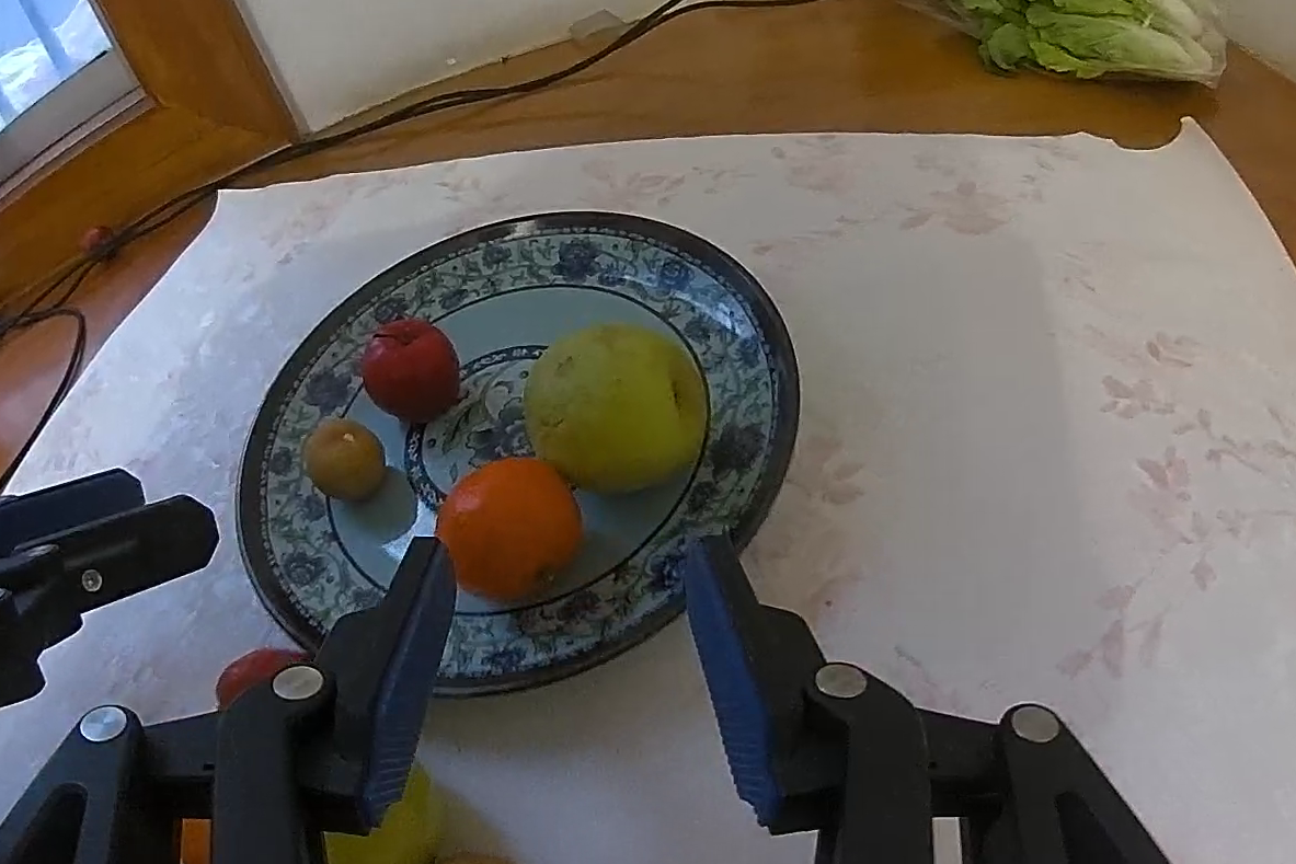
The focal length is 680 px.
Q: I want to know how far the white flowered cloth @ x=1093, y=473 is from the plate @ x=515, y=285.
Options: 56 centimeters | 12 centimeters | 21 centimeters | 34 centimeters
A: 21 centimeters
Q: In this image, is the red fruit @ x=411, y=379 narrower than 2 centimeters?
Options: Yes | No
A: No
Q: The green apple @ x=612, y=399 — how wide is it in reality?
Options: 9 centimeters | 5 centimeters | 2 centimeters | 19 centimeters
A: 5 centimeters
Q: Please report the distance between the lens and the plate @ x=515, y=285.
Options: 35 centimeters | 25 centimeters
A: 25 centimeters
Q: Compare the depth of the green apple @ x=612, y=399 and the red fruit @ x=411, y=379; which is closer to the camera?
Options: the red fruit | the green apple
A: the green apple
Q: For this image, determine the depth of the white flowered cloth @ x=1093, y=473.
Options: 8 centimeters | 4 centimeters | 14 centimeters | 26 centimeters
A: 14 centimeters
